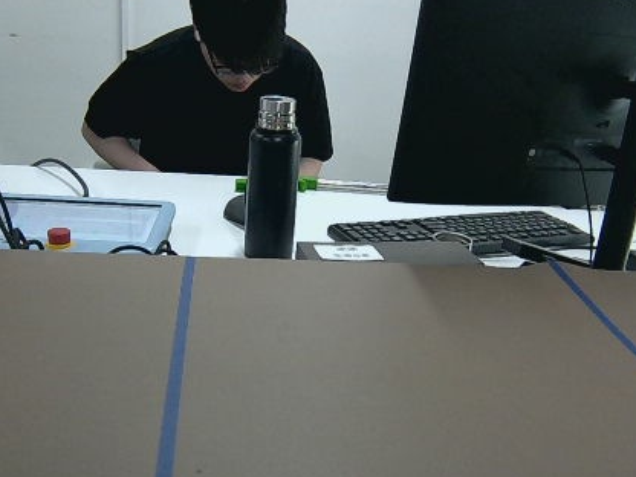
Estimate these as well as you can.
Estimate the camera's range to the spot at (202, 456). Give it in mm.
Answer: 430 millimeters
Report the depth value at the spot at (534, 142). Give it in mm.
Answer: 879 millimeters
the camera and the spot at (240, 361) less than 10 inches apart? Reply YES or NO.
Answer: NO
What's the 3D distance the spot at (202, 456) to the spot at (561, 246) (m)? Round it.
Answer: 0.85 meters
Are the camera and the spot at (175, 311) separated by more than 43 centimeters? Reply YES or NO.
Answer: YES
